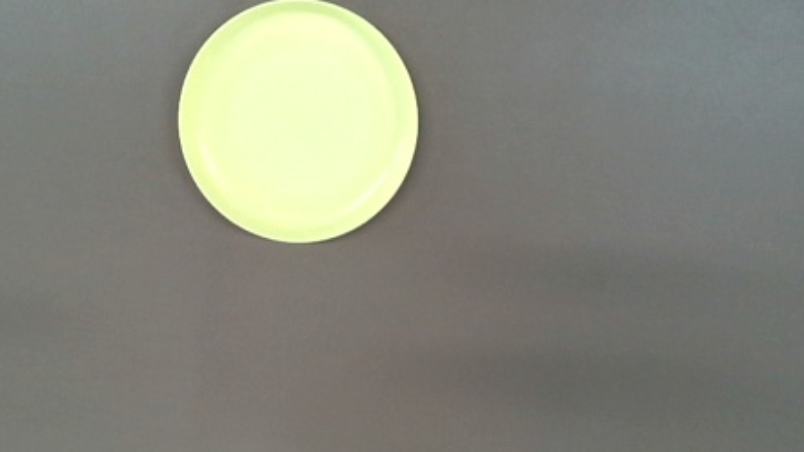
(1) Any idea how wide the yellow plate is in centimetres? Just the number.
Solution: 18.6
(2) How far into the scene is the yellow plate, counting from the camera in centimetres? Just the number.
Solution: 54.3
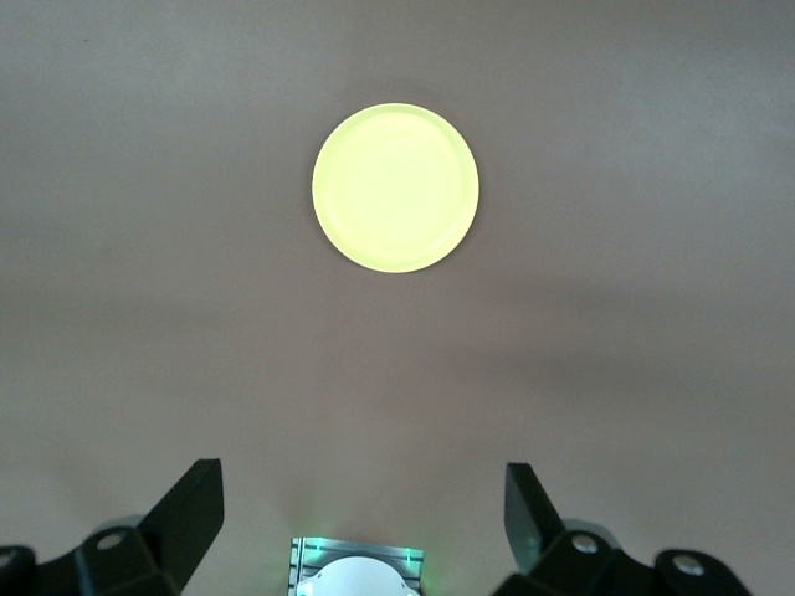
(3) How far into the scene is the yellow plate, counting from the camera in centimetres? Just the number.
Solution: 54.2
